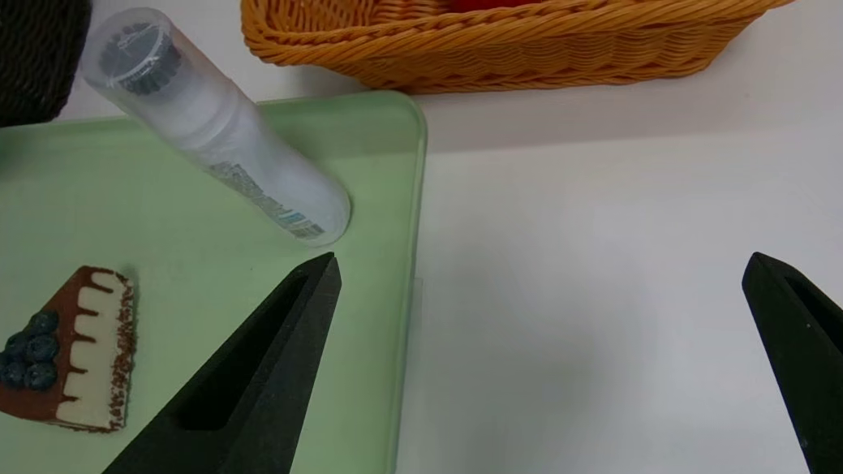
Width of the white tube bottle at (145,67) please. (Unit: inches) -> ~1.5 inches.
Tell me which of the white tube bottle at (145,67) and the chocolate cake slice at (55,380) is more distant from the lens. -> The chocolate cake slice.
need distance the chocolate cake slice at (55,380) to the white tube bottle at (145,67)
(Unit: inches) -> ~7.8 inches.
